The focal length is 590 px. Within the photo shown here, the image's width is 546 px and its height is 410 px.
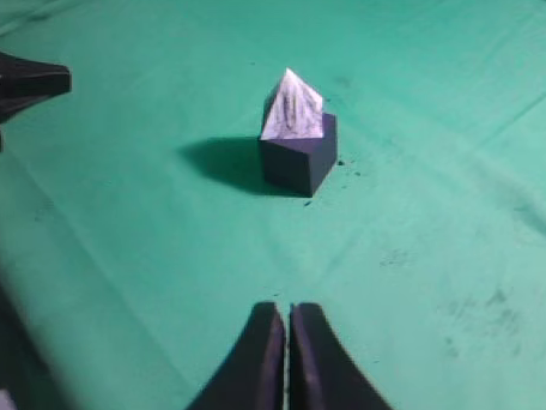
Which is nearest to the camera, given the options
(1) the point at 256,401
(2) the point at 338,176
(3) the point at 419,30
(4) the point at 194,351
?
(1) the point at 256,401

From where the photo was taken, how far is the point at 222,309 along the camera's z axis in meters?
0.51

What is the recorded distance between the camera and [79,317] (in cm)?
52.6

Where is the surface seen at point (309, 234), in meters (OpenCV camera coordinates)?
(0.034, 0.027, 0.552)

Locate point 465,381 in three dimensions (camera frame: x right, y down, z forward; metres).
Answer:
(0.142, 0.130, 0.443)

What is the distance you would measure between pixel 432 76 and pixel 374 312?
12.91 inches

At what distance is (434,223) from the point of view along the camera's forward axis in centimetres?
54.0

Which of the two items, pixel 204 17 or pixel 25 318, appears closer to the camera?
pixel 25 318

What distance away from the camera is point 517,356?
0.45 meters

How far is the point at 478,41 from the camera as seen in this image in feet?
2.37

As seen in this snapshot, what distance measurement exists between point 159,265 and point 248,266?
0.08m

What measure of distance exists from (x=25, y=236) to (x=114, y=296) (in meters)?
0.13

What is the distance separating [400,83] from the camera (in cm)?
68.6

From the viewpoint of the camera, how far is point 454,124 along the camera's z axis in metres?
0.63

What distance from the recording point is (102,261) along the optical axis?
1.850 ft

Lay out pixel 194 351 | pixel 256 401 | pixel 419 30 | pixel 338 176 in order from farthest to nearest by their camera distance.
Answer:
pixel 419 30 > pixel 338 176 > pixel 194 351 > pixel 256 401

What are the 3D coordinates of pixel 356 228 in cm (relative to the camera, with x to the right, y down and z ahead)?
(7.8, 2.2, 55.0)

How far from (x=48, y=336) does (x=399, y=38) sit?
21.04 inches

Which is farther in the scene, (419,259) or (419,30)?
(419,30)

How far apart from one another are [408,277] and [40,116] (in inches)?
19.39

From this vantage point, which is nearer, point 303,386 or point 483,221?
point 303,386

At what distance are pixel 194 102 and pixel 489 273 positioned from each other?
39.6 centimetres

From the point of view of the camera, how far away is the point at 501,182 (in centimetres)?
56.1
